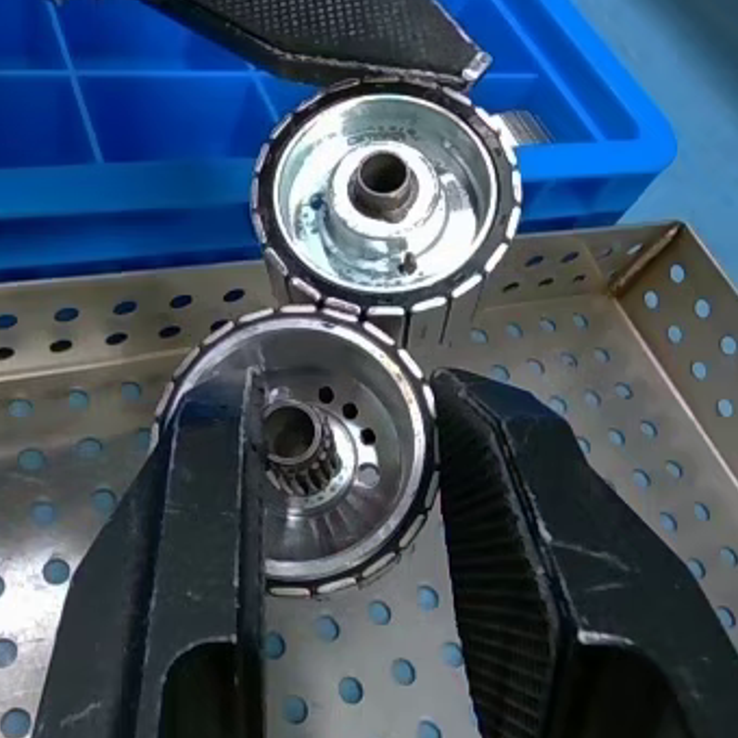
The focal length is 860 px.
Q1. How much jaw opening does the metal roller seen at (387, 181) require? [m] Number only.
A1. 0.035

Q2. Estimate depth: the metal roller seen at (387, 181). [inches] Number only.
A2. 4.4

